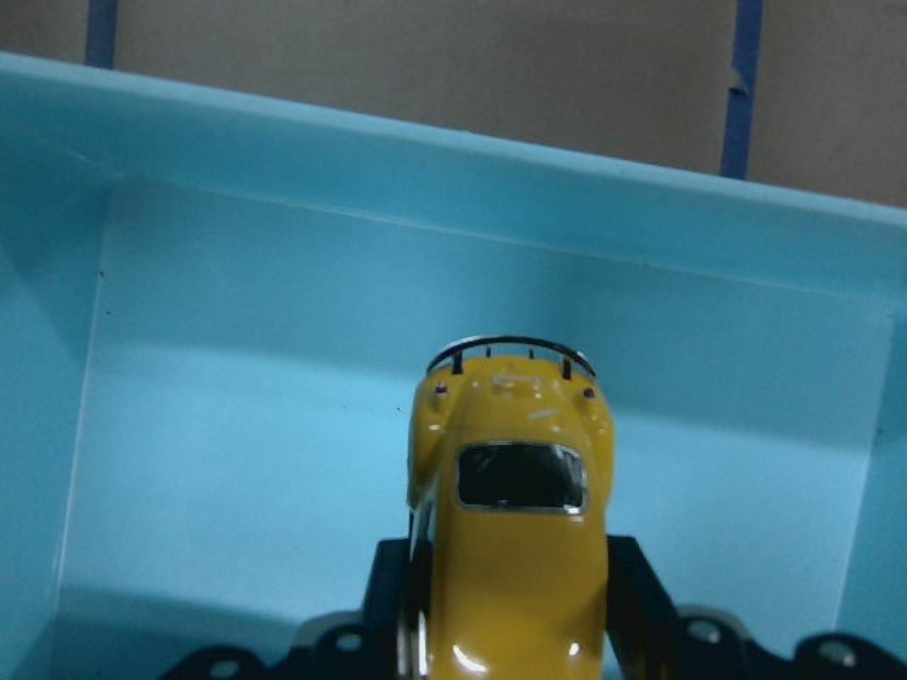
vertical error from the gripper axis to the yellow car, wrist view: 4 cm up.
